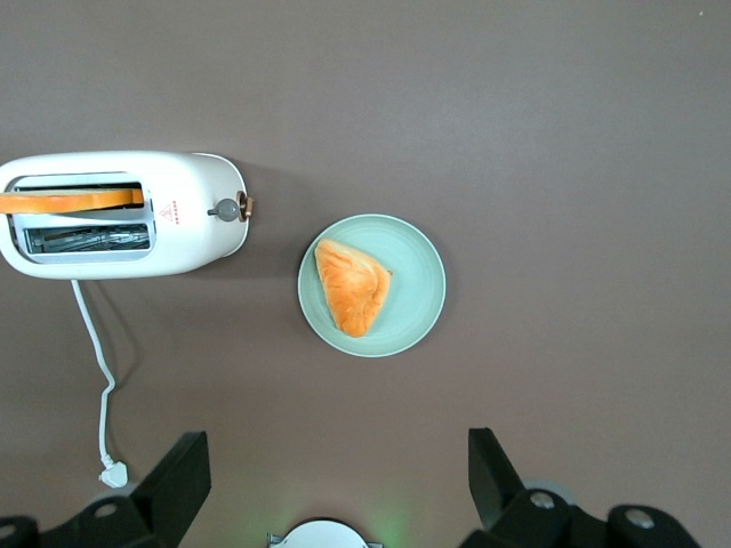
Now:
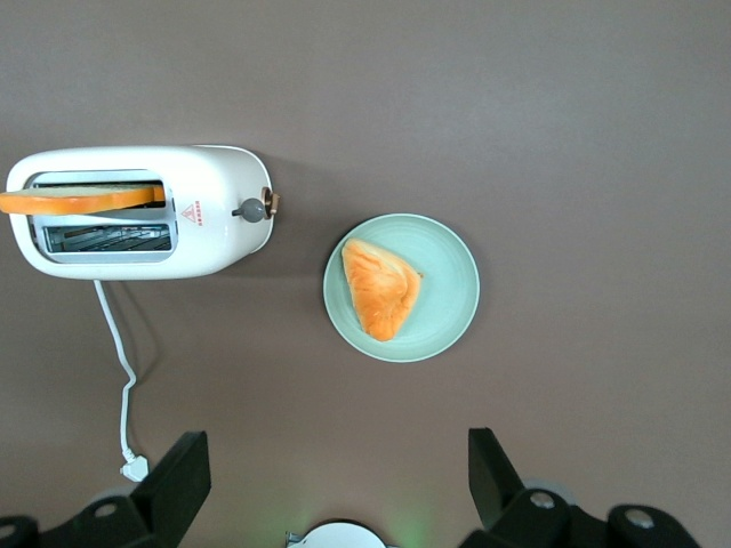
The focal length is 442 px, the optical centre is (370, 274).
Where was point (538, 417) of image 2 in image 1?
[507, 407]
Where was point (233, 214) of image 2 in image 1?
[209, 213]
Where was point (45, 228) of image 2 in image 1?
[25, 230]
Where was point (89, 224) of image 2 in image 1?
[69, 226]
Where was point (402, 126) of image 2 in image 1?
[369, 132]
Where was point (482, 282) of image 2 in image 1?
[449, 279]
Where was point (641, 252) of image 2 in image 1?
[595, 247]
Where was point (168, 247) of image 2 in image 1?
[146, 246]
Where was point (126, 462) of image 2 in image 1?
[104, 469]
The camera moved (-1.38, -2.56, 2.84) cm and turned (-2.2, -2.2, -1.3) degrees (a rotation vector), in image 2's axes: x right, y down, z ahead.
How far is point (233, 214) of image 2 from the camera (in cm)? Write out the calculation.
Match in image 1: (209, 213)
Lens distortion: small
Corrected for the turn = (209, 213) rotated by (2.2, 2.2, 1.3) degrees = (229, 193)
Shift in y = 193 - 214 = -21 px
Pixels from centre = 193 - 274 = -81 px
Depth = (focal length · move down - pixels from centre · move ahead) / shift = (442 · (-2.56) - (-81) · 2.84) / (-21) = (-1131.52 - (-230.04)) / (-21) = -901.48 / (-21) = 42.9 cm
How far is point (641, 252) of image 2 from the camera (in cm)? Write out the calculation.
Match in image 1: (595, 247)
Lens distortion: small
Corrected for the turn = (595, 247) rotated by (2.2, 2.2, 1.3) degrees = (618, 235)
Shift in x = 618 - 641 = -23 px
Pixels from centre = 618 - 370 = 248 px
Depth = (focal length · move right - pixels from centre · move ahead) / shift = (442 · (-1.38) - 248 · 2.84) / (-23) = (-609.96 - 704.32) / (-23) = -1314.28 / (-23) = 57.1 cm
